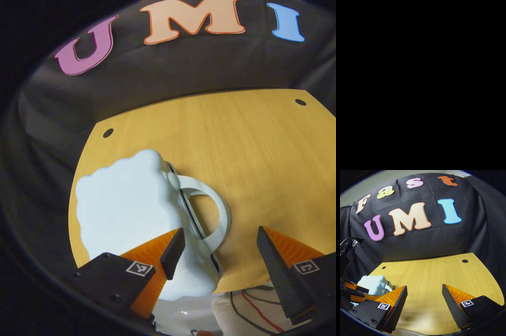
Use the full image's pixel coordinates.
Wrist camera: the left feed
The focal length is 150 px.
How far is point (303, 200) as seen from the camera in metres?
0.223

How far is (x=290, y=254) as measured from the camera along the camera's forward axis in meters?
0.061

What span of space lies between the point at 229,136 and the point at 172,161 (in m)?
0.177

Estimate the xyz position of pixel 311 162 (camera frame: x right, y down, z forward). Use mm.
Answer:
(365, -18, 252)

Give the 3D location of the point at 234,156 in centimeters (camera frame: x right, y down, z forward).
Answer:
(16.2, -3.4, 34.0)

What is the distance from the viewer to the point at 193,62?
1.314ft

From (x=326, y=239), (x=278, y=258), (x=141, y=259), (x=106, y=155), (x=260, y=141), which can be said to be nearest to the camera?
(x=278, y=258)

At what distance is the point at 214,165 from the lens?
1.128 feet

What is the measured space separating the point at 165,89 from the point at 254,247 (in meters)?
0.640

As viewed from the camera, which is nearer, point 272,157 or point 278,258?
point 278,258

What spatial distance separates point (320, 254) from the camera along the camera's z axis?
0.044 metres

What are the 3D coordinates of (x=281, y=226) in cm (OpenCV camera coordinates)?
(22.4, 14.4, 22.0)

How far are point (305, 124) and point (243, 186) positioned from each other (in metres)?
0.351

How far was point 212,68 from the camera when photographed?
41.7 centimetres

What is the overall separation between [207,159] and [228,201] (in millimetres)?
131

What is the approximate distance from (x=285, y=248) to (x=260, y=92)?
64.1cm

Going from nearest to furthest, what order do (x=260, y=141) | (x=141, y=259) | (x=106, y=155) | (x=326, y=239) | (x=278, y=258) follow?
(x=278, y=258) < (x=141, y=259) < (x=326, y=239) < (x=260, y=141) < (x=106, y=155)

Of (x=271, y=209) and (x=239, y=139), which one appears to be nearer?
(x=271, y=209)

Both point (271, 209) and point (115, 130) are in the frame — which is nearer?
point (271, 209)

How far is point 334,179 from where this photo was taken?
0.202m

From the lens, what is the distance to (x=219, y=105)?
1.517 ft

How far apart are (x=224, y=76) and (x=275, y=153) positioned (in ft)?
1.298

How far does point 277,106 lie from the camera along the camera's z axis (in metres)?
0.388
